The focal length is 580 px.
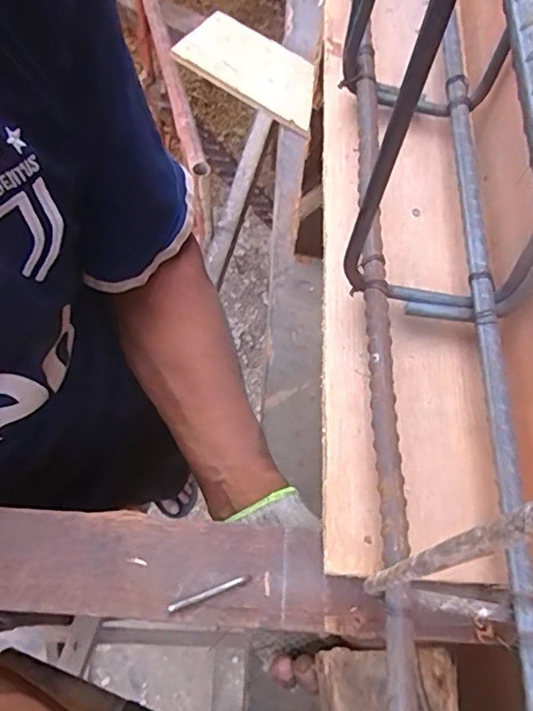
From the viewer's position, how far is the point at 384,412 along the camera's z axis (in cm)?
27.3

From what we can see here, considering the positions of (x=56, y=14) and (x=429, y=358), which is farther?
(x=429, y=358)

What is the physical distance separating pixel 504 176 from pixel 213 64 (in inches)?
20.27

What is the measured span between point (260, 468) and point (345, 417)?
13.0cm

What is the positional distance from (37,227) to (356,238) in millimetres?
151

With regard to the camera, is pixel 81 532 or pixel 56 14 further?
pixel 81 532

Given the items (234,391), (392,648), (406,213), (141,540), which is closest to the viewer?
(392,648)

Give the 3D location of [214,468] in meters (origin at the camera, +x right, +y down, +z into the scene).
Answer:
(-0.038, 0.082, 0.418)

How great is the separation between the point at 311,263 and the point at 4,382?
1.230 ft

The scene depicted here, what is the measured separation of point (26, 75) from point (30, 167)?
3.7cm

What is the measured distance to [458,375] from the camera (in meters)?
0.321

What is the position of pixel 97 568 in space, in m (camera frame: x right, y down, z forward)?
(-0.084, 0.106, 0.289)

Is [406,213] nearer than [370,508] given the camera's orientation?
No

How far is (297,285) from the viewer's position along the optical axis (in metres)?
0.627

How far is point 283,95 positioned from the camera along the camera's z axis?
71.9 centimetres

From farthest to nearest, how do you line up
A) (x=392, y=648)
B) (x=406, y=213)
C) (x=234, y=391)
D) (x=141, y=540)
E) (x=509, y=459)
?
(x=234, y=391) > (x=406, y=213) > (x=141, y=540) > (x=509, y=459) > (x=392, y=648)

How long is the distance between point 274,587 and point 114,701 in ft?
0.832

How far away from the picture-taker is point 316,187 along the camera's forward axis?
1.894 ft

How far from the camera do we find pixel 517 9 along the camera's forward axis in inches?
5.38

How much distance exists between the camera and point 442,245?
35.4cm

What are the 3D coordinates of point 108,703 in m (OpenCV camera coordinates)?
(-0.122, 0.269, 0.449)

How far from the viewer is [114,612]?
0.927 ft

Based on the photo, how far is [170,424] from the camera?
438 mm
